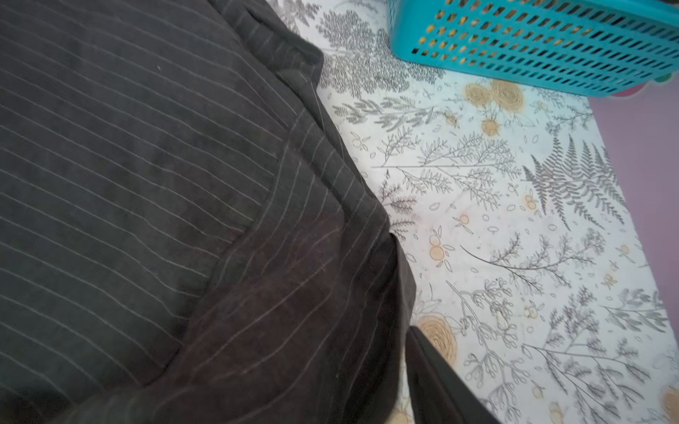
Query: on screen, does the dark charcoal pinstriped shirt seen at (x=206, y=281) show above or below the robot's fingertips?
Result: above
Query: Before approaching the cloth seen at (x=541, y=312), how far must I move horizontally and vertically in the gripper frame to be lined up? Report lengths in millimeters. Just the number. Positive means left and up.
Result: -177, -79
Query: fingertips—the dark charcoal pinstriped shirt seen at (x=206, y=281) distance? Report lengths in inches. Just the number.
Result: 3.9
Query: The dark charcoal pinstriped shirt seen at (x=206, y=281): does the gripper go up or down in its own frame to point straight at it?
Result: down
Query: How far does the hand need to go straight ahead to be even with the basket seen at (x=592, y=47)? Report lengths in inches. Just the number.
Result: 7.3
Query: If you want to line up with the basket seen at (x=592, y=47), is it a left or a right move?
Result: right
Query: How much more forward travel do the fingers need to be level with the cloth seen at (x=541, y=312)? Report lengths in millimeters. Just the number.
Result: 79
